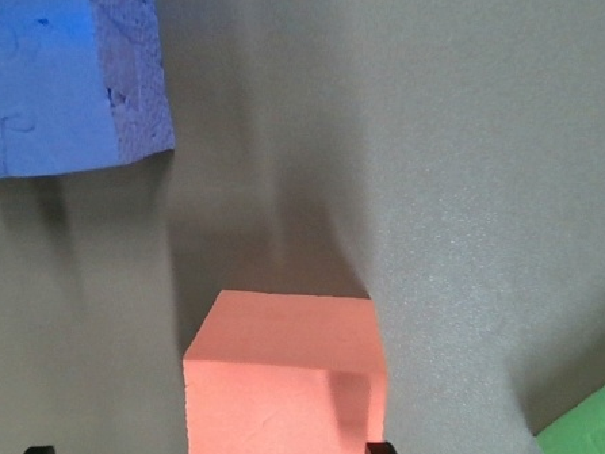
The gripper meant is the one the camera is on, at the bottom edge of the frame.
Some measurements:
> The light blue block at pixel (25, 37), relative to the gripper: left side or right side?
left
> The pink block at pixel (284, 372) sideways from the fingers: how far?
right 2.2 cm
